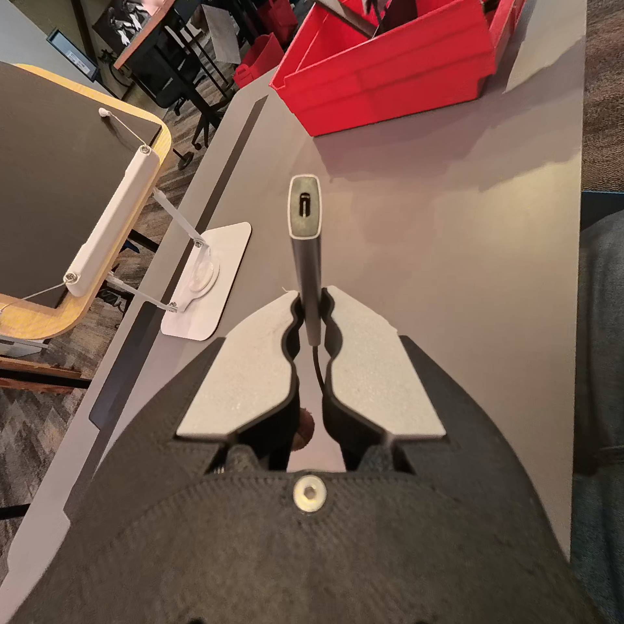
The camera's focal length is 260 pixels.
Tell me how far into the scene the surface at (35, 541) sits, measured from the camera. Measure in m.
Roughly 0.456 meters.
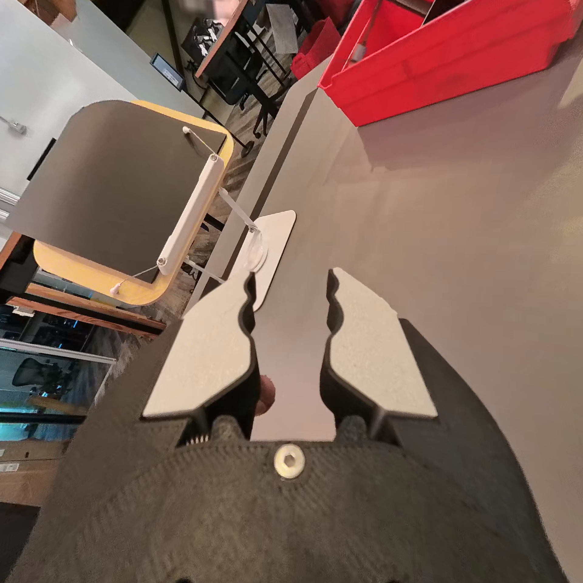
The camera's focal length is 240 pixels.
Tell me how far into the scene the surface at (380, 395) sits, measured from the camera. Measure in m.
Roughly 0.065 meters.
